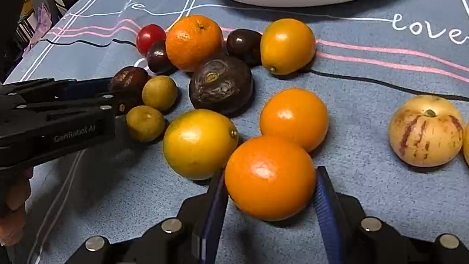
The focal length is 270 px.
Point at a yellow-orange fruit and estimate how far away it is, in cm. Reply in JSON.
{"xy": [200, 143], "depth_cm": 12.6}
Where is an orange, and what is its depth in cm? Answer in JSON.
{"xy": [269, 177], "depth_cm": 9.8}
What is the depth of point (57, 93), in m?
0.162
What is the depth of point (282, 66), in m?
0.172
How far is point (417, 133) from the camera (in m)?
0.109
